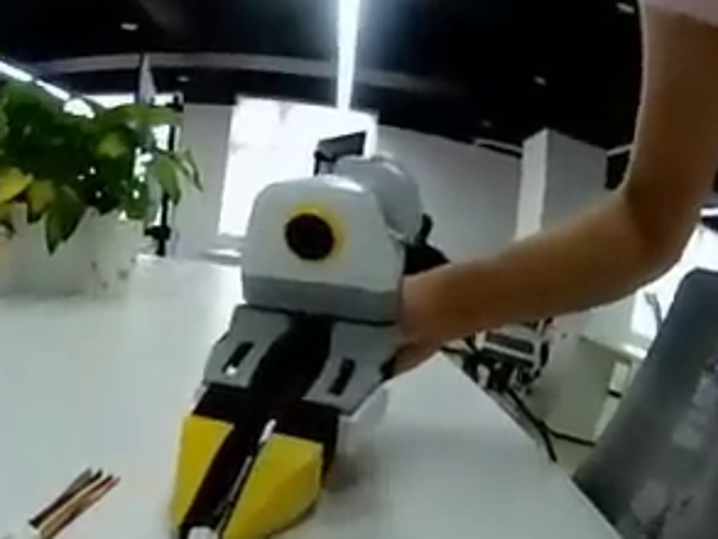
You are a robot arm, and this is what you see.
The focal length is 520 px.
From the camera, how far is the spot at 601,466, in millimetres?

I'd say 306 mm.

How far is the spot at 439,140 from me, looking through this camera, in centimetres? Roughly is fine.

594 cm, roughly.

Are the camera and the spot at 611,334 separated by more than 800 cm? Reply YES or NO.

NO

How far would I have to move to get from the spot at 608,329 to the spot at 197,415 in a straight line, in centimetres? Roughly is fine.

476 cm or so.

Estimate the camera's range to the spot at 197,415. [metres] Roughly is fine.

0.19 m from the camera.

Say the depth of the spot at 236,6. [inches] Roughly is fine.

I'd say 157 in.

